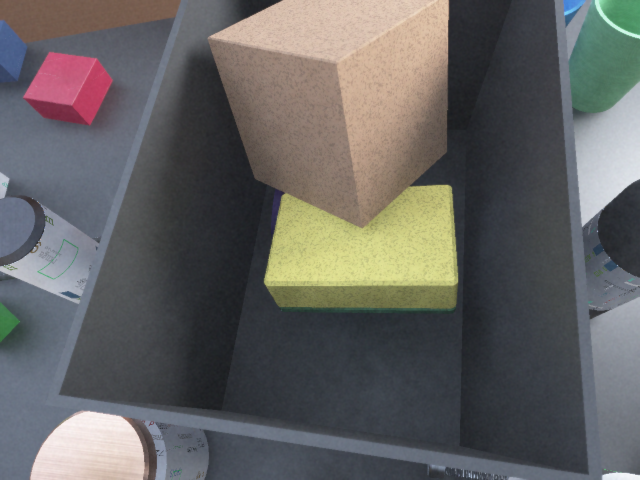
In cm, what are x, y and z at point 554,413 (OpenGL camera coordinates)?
(9.4, -6.9, -18.1)

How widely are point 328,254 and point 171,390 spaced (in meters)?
0.127

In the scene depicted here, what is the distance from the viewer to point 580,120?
17.76 inches

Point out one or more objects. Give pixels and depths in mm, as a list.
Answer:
- can [44, 248]: 312 mm
- block [68, 88]: 480 mm

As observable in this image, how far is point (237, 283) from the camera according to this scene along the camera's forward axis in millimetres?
386

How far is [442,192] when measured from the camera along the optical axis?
273 mm

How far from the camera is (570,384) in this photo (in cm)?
16.9

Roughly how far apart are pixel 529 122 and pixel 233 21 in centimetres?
21.0

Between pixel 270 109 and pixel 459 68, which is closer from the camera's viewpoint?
pixel 270 109

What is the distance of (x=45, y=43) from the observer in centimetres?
55.8

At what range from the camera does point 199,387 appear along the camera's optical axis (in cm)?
32.1

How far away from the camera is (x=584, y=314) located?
168mm

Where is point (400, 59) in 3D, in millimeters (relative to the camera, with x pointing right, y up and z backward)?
(40, 90, -226)

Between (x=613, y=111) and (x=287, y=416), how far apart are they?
42.7 cm

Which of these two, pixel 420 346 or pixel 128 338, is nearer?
pixel 128 338

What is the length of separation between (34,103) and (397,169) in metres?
0.430

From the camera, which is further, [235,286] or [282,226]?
[235,286]

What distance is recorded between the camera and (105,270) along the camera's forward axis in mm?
197
